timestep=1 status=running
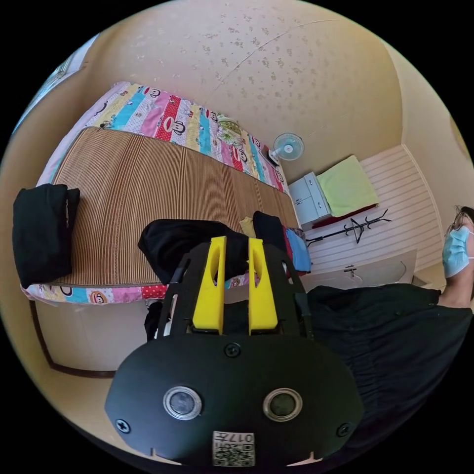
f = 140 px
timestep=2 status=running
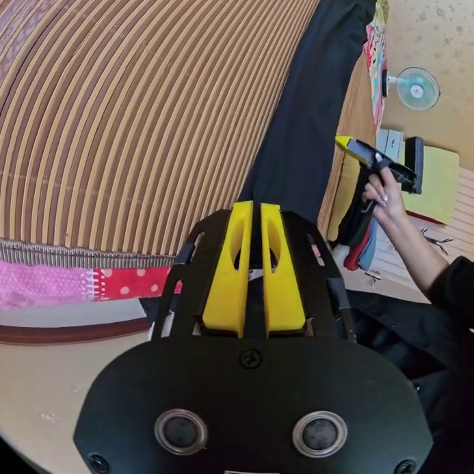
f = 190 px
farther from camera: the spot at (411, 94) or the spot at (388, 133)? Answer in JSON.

{"answer": "spot at (388, 133)"}

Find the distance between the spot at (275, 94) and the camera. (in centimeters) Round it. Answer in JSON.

{"answer_cm": 20}

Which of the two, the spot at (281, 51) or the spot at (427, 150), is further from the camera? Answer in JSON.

{"answer": "spot at (427, 150)"}

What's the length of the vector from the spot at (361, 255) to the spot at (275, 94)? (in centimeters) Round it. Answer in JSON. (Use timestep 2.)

{"answer_cm": 82}

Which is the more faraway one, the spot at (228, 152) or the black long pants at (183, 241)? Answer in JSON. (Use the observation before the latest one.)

{"answer": "spot at (228, 152)"}

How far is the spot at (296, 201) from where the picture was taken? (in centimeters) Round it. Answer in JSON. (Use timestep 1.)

{"answer_cm": 251}

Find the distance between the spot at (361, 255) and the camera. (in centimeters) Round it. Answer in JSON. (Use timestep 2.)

{"answer_cm": 77}

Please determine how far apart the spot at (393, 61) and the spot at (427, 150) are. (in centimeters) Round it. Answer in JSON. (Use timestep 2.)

{"answer_cm": 148}

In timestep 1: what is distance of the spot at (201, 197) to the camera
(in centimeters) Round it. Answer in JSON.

{"answer_cm": 76}

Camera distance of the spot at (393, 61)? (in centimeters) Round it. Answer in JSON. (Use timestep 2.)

{"answer_cm": 78}

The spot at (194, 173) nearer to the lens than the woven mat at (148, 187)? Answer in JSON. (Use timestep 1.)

{"answer": false}

